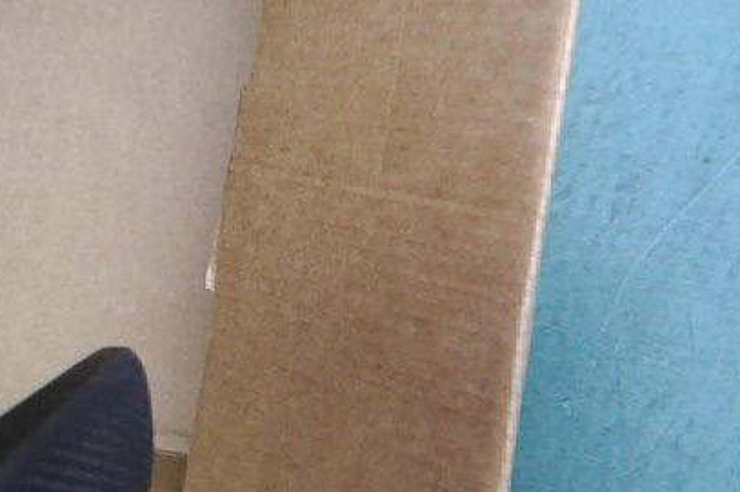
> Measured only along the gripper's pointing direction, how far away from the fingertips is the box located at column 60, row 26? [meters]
about 0.195 m
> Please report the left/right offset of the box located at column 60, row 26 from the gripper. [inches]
5.0 in left
